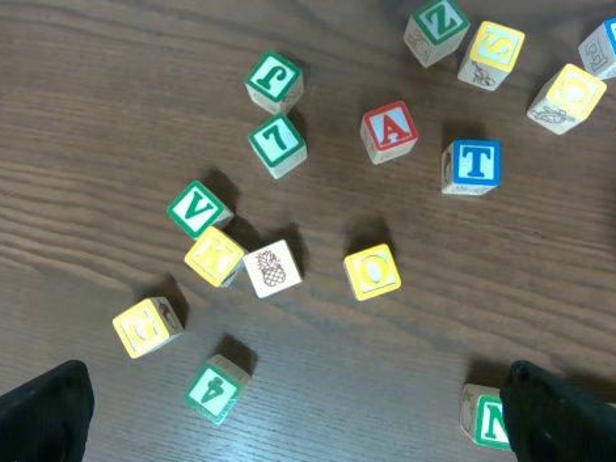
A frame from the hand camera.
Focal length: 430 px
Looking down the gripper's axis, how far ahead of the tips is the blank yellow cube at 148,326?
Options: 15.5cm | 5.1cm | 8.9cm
15.5cm
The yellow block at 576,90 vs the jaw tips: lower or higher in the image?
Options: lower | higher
higher
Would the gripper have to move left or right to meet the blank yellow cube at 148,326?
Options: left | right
left
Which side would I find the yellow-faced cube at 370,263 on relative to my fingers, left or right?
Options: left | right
right
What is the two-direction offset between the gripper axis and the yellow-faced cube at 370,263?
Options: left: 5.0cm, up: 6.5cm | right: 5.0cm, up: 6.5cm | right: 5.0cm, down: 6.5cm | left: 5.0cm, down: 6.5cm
right: 5.0cm, down: 6.5cm
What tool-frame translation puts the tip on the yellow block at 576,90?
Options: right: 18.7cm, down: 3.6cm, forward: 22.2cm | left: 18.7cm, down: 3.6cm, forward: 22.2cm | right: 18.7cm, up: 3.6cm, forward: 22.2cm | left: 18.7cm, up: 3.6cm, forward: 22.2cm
right: 18.7cm, up: 3.6cm, forward: 22.2cm
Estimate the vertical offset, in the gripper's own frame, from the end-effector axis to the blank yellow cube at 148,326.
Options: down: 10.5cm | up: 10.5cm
down: 10.5cm
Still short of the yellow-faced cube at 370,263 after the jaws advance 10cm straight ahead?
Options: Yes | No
Yes
